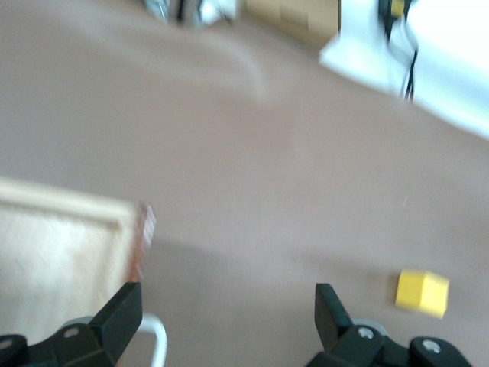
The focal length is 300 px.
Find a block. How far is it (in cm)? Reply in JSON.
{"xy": [422, 290], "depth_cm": 44.0}
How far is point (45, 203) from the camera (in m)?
0.342
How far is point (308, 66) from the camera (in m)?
0.515
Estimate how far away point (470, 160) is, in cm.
60.7
